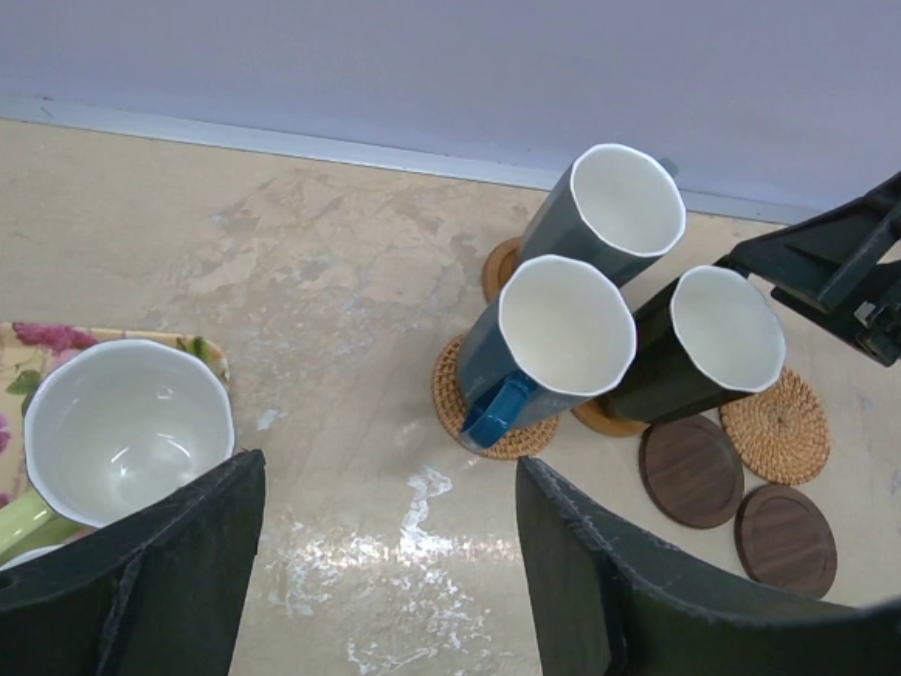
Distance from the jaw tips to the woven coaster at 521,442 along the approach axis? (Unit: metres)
0.164 m
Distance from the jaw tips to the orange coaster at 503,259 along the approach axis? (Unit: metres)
0.299 m
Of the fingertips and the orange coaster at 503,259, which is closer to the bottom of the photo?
the fingertips
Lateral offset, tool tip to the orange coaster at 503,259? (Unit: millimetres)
right 73 mm
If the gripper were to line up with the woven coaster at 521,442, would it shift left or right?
right
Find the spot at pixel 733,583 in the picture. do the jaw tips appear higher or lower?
higher
